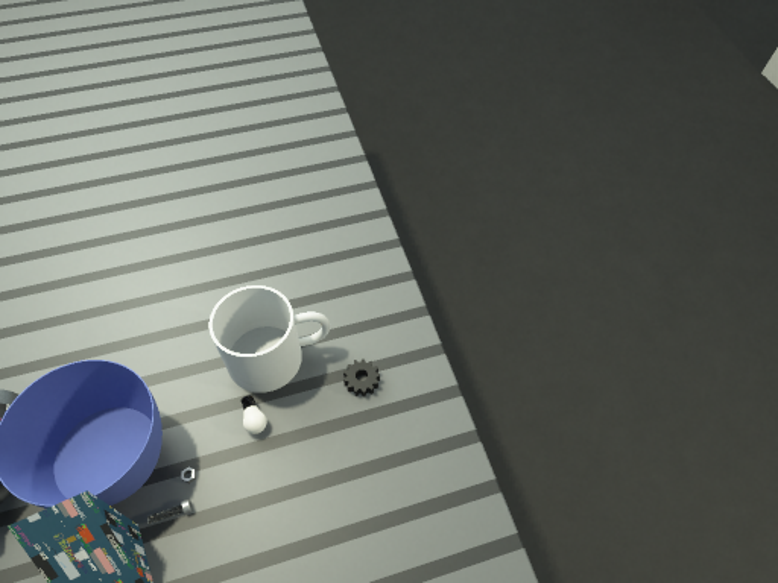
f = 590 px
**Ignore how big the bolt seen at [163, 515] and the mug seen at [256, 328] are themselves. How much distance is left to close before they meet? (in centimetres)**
approximately 12.6cm

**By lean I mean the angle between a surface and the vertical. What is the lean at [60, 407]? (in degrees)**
approximately 15 degrees

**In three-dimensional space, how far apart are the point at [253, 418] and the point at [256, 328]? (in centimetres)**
approximately 12.1cm

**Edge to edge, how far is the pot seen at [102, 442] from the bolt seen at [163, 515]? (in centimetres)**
approximately 2.6cm

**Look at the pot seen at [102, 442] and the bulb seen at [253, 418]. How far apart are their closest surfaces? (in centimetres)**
approximately 7.9cm

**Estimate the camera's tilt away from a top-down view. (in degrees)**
approximately 34 degrees

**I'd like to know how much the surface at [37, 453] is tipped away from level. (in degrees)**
approximately 72 degrees

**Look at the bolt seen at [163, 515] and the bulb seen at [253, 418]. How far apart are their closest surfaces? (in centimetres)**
approximately 8.4cm

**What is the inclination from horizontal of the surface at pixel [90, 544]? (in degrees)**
approximately 56 degrees

